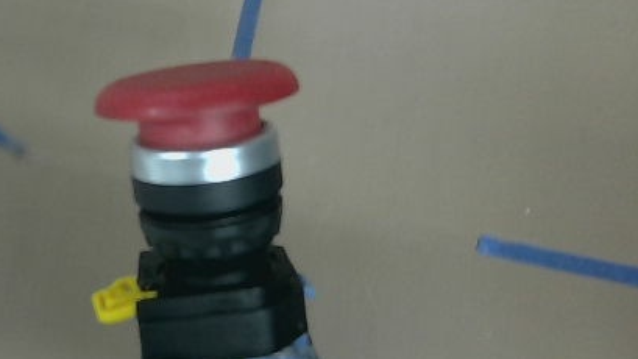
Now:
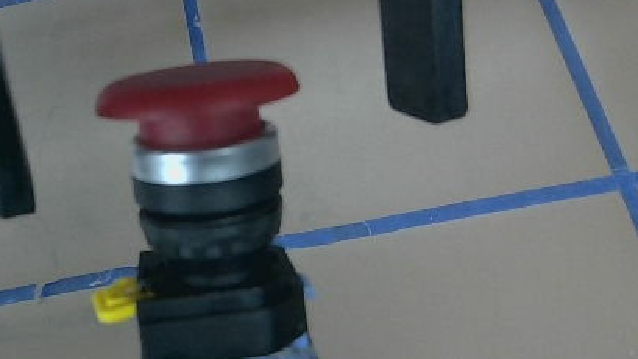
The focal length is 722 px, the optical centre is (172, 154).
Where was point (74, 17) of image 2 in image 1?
out of view
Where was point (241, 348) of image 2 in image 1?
moved
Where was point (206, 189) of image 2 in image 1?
moved
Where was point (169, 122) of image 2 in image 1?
moved
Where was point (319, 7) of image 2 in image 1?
out of view
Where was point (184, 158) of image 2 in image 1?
moved
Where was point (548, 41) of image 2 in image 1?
out of view
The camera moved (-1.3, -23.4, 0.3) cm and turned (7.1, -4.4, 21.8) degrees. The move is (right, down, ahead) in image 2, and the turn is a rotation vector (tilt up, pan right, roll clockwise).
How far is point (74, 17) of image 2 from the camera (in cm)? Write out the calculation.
Match in image 1: out of view, so can't triangulate
Depth ≈ 55.9 cm
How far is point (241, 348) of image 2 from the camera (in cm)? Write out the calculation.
Match in image 1: it moved, so can't triangulate
Depth ≈ 13.4 cm
